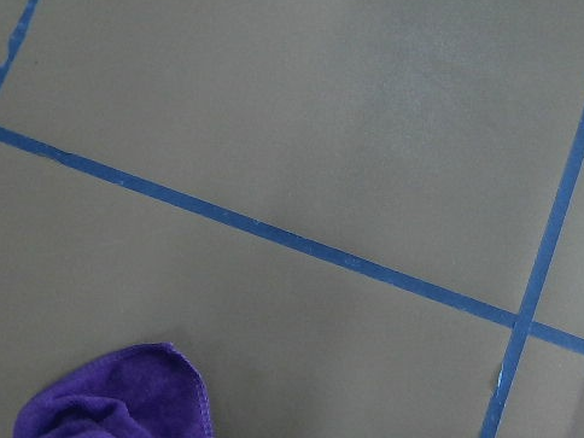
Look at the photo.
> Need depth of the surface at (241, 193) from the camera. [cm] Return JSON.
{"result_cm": 39}
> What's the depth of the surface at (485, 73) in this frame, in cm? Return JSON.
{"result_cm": 39}
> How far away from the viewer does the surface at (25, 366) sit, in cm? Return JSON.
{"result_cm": 38}
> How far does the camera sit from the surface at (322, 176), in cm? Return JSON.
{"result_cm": 39}
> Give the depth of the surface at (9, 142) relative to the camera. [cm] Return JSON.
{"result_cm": 40}
